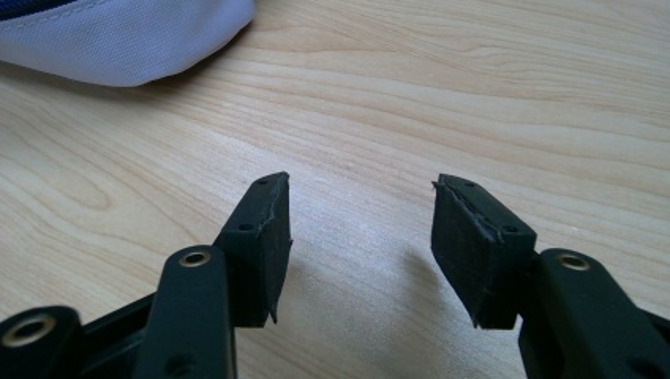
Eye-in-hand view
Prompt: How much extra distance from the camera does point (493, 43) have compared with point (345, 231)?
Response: About 2.4 inches.

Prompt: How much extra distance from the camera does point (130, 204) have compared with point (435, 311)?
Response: About 0.9 inches.

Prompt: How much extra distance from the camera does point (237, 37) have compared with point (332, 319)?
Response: About 3.2 inches.

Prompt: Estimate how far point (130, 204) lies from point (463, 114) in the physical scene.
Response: About 5.5 inches.

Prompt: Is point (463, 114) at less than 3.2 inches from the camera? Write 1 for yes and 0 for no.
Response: 0

